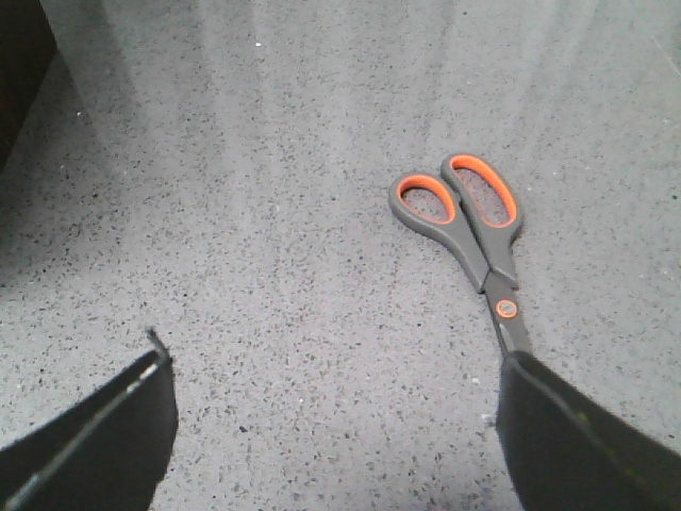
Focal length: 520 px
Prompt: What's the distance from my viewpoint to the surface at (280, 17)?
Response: 467 mm

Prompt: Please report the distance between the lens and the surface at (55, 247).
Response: 304 mm

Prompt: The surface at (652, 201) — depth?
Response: 345 mm

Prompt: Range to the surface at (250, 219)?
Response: 323 mm

